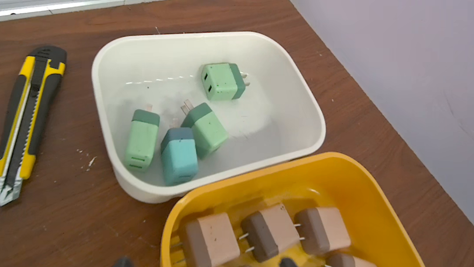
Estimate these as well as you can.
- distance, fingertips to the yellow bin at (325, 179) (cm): 29
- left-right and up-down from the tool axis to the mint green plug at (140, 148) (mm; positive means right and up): [-57, -79]
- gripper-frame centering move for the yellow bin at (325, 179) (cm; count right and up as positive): [14, -15]
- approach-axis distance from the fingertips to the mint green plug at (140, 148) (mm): 165
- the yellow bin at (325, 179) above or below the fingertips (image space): above
